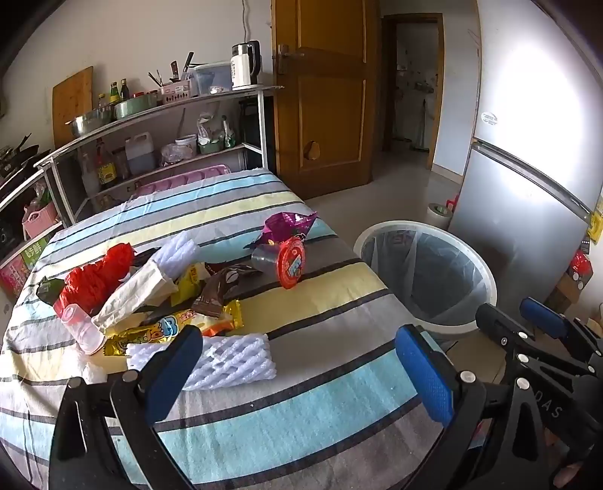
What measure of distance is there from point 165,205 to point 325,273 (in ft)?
1.066

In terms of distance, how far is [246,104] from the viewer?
1.152m

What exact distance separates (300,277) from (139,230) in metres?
0.281

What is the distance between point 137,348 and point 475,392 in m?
0.188

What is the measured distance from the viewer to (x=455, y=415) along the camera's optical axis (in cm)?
4.5

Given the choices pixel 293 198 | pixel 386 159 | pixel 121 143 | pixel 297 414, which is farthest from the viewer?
pixel 386 159

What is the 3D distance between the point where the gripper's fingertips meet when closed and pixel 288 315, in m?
0.067

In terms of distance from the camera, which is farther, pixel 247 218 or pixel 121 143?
pixel 121 143

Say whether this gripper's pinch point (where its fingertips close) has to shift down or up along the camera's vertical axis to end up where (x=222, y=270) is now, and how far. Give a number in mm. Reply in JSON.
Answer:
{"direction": "up", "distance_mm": 25}

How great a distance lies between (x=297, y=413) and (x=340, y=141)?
150.8cm

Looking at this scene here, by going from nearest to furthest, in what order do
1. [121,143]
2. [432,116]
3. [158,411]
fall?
[158,411] < [121,143] < [432,116]

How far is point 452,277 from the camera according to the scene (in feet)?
1.214

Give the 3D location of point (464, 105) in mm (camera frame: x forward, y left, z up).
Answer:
(1446, -1626, 1506)

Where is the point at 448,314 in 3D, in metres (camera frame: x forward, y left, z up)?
(0.350, -0.274, -0.102)

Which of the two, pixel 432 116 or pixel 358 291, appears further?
pixel 432 116

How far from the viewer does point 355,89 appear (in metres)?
1.145

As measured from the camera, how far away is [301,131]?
46.04 inches

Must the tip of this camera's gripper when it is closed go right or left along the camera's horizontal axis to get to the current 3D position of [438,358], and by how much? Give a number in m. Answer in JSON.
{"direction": "right", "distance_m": 0.055}

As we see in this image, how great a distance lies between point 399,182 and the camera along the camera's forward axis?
1769mm

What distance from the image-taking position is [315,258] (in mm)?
252

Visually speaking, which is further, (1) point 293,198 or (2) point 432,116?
(2) point 432,116

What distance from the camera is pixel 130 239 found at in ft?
0.961

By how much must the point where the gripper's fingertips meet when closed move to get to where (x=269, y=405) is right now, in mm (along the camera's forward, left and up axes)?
(4, 19, -64)

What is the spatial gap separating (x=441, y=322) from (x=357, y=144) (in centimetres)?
139.7

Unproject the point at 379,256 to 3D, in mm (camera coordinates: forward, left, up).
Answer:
(398, -146, 5)

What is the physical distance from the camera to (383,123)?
2.373 meters

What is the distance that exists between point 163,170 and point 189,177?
0.178 metres
